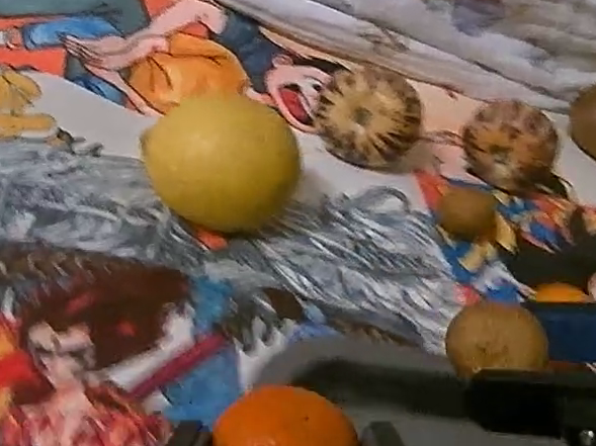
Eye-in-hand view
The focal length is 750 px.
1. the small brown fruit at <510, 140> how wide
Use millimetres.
Around 50 mm.
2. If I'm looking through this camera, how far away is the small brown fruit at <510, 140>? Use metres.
Around 0.379 m.
